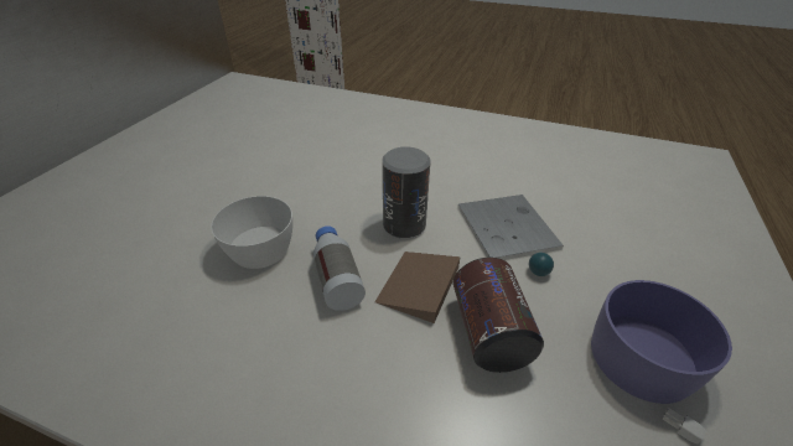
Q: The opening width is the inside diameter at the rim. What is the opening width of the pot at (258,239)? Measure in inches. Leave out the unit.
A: 4.1
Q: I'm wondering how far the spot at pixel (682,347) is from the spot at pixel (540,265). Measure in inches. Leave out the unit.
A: 6.9
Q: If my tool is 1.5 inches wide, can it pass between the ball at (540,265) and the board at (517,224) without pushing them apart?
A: nope
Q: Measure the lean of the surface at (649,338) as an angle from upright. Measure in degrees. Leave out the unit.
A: 90
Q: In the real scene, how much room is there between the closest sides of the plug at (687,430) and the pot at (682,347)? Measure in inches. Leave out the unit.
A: 0.3
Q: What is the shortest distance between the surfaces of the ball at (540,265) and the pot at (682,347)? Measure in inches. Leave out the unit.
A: 3.2
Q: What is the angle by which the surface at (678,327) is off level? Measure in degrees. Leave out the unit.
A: 84
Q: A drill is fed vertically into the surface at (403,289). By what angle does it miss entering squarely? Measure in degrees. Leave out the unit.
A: 15
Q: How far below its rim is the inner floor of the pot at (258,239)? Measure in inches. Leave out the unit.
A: 1.9
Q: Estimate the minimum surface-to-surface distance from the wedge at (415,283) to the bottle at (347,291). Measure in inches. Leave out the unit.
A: 0.7
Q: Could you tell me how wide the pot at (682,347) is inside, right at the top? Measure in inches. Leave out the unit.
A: 4.4
